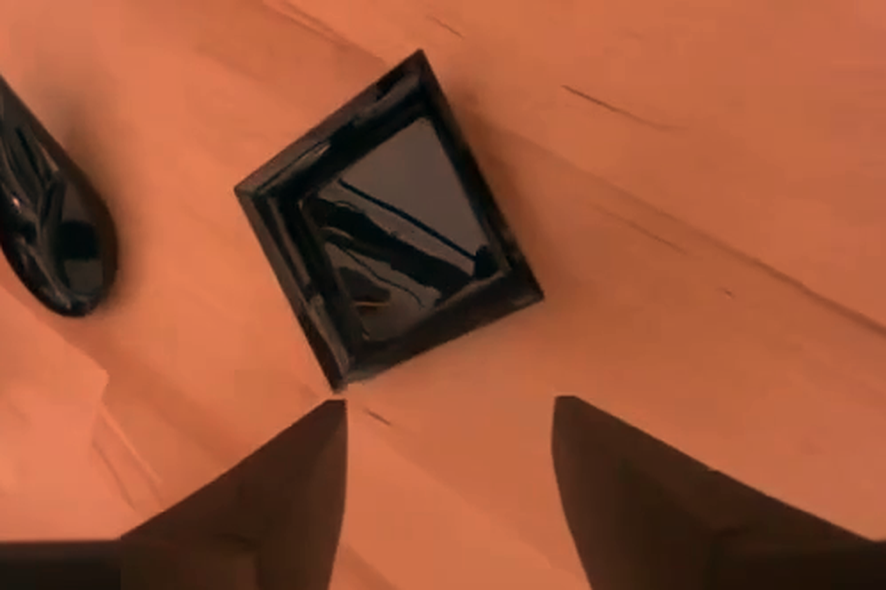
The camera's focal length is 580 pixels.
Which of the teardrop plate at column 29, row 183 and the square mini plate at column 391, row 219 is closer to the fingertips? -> Between the square mini plate at column 391, row 219 and the teardrop plate at column 29, row 183, the end effector is closest to the square mini plate.
